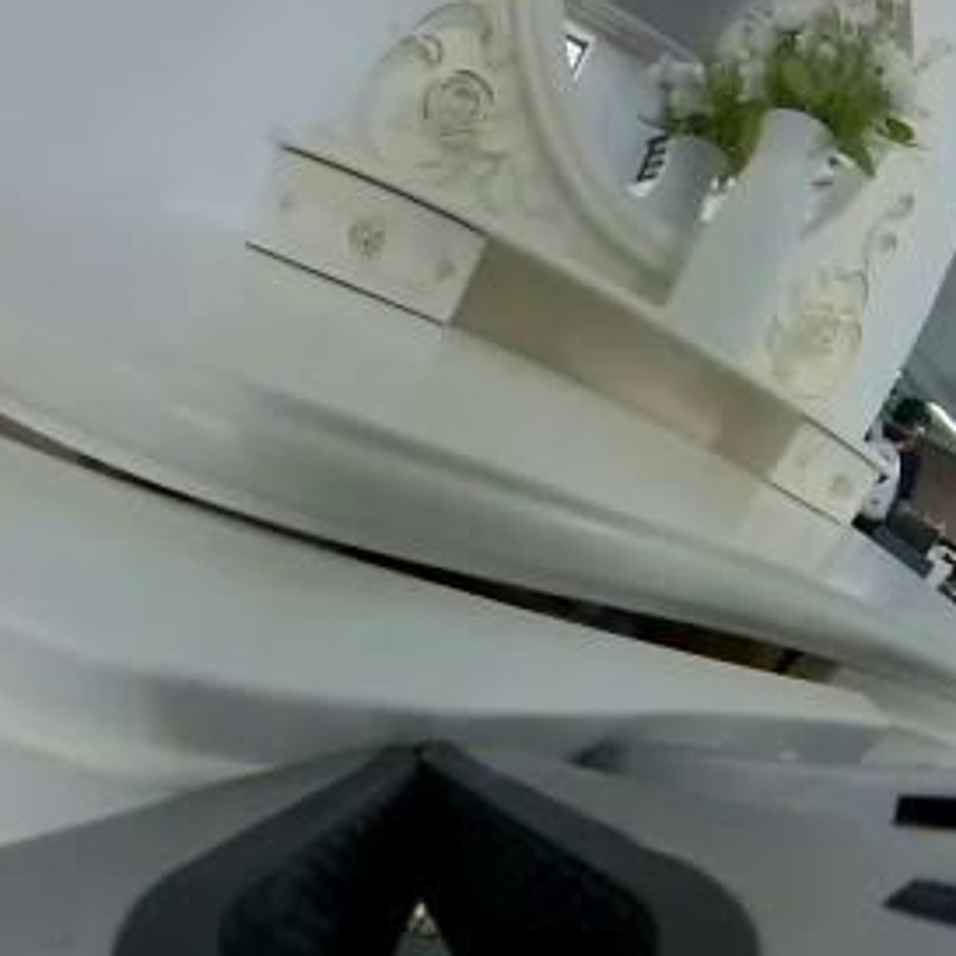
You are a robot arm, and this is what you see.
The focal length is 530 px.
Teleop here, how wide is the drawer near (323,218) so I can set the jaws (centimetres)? 7.1
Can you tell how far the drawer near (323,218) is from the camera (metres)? 0.354
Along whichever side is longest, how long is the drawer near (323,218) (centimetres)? 16.1
